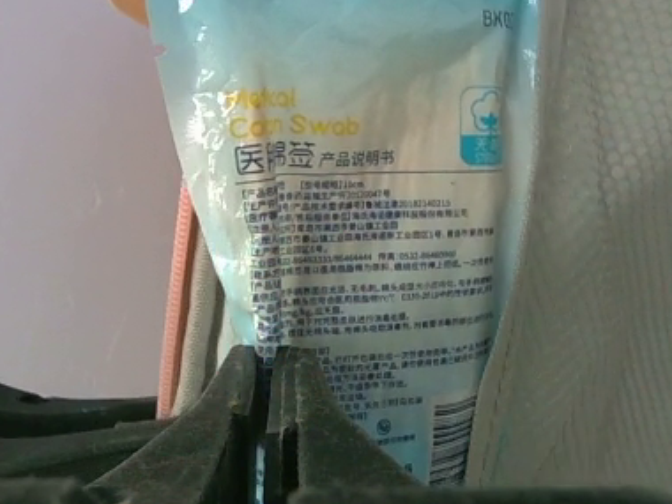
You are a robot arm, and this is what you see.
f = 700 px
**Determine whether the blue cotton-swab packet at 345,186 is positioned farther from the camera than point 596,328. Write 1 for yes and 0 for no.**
0

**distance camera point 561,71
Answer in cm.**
15.2 cm from the camera.

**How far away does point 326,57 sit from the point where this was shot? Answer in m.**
Around 0.132 m.

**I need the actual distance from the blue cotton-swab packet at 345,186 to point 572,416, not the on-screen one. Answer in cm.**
Around 9.3 cm, point to point.

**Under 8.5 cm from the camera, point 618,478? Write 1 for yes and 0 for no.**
0

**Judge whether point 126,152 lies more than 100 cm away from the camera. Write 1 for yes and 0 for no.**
0

